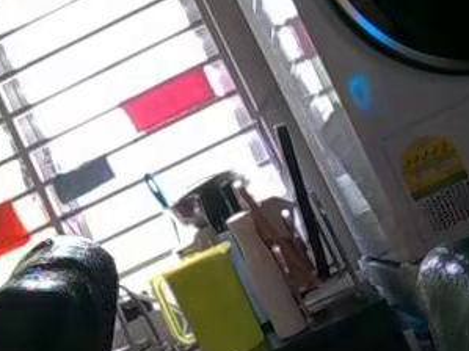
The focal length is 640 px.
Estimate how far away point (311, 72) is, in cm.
104.7
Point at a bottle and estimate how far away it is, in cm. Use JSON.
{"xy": [270, 289], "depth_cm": 109.9}
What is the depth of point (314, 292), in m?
1.132
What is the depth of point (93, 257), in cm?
10.1
